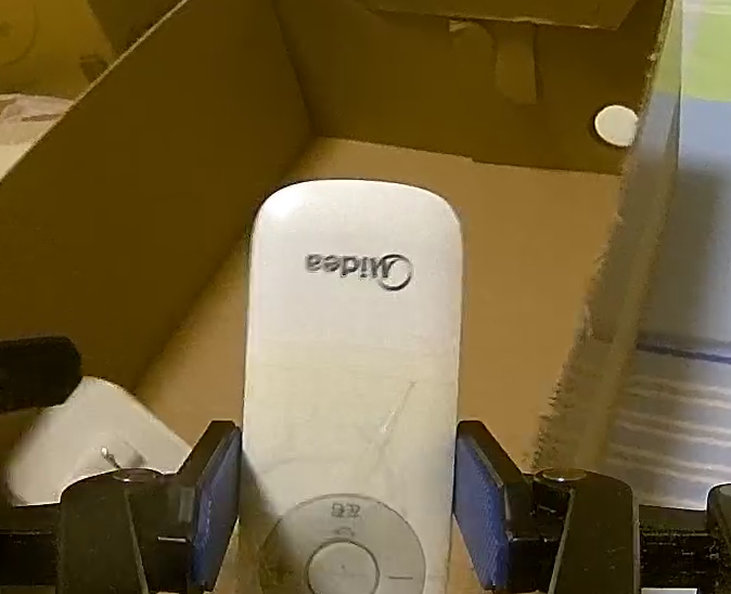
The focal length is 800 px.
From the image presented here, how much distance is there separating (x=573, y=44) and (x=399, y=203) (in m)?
0.236

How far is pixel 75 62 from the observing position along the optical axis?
3.789ft

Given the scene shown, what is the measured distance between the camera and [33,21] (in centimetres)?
111.0

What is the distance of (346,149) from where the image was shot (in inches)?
17.65

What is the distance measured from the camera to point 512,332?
0.346 metres

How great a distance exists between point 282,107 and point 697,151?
22.2cm

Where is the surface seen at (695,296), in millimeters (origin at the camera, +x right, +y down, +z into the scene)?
(144, 1, 335)

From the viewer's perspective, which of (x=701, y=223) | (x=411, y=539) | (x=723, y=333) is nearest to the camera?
(x=411, y=539)

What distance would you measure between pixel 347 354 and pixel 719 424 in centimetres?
21.5

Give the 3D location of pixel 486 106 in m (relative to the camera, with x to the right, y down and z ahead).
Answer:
(0.060, -0.093, 0.390)

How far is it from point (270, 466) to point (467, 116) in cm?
30.1

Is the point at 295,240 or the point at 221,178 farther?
the point at 221,178

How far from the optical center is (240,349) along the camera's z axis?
37.1 centimetres

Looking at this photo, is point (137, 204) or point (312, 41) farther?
point (312, 41)

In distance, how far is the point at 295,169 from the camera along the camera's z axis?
1.460 feet

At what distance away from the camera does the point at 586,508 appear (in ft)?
0.286

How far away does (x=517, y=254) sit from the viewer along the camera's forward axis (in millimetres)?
374

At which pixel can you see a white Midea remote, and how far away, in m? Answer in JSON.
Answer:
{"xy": [349, 364], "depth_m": 0.137}
